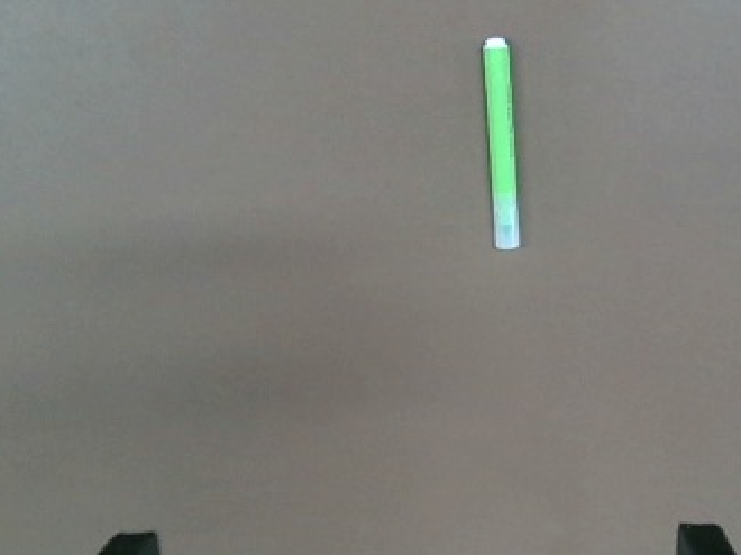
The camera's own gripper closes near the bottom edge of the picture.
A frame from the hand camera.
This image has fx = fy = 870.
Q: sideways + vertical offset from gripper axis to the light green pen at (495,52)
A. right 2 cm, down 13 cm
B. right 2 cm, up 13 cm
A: B
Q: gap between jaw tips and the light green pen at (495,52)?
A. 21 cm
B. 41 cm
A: B
